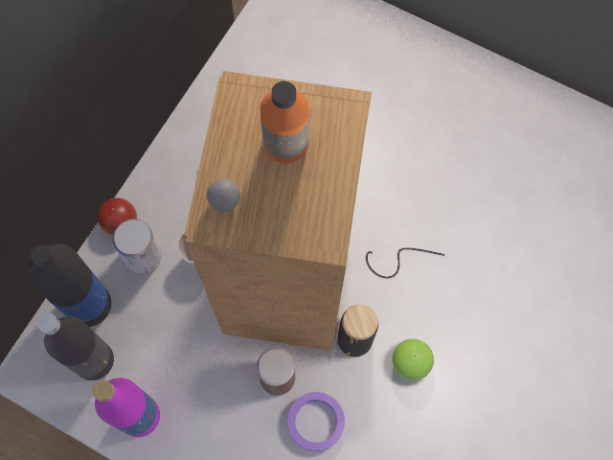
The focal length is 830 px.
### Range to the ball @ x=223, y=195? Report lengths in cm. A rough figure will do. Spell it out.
one hundred four centimetres

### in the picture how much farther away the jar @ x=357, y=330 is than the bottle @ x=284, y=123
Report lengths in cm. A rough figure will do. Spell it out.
forty-one centimetres

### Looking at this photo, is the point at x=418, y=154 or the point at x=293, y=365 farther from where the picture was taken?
the point at x=418, y=154

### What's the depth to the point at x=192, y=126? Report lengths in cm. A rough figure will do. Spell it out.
one hundred seventy-two centimetres

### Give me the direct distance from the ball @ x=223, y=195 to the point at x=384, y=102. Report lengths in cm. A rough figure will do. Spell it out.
seventy-eight centimetres

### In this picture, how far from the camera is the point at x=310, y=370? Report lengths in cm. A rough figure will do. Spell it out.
one hundred fifty-five centimetres

